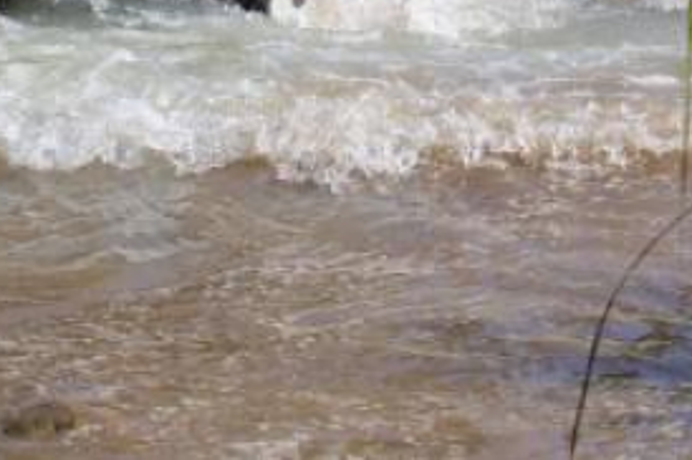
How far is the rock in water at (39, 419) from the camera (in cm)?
450.8
